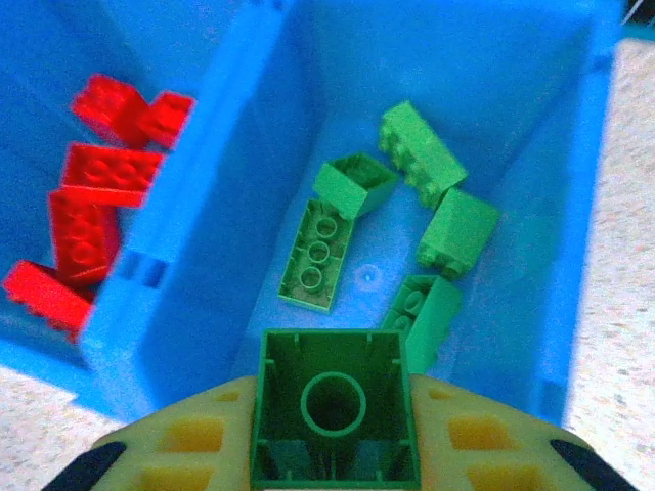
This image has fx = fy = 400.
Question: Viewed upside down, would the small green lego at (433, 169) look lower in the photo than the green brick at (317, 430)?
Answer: yes

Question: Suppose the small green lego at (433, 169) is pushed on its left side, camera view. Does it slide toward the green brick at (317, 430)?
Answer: no

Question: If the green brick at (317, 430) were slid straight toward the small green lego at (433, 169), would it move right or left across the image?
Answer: right

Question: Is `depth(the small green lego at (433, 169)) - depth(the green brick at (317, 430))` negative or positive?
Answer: positive

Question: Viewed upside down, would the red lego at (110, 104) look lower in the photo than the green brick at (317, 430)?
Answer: yes

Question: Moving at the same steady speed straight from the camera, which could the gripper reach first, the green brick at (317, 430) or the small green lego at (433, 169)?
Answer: the green brick

